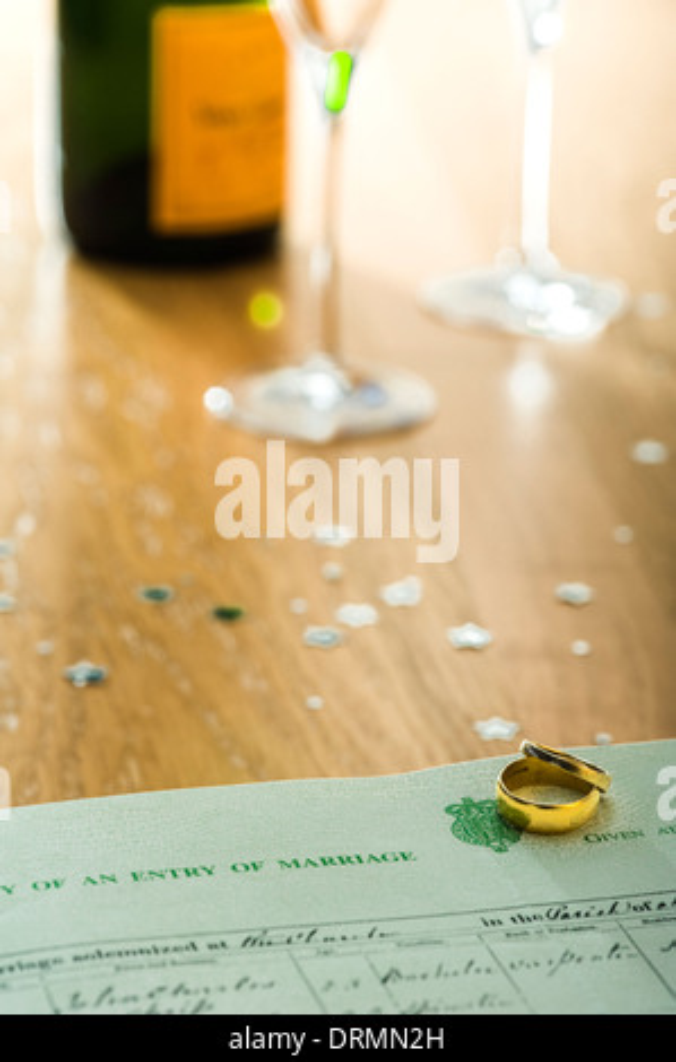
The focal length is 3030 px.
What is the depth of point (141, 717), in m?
0.677
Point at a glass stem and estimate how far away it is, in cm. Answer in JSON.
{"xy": [328, 247], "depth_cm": 85.6}
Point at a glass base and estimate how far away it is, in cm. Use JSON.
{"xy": [324, 401], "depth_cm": 85.0}
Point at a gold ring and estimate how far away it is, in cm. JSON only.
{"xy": [543, 810], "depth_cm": 62.4}
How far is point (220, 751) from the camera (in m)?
0.664
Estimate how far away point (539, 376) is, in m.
0.869
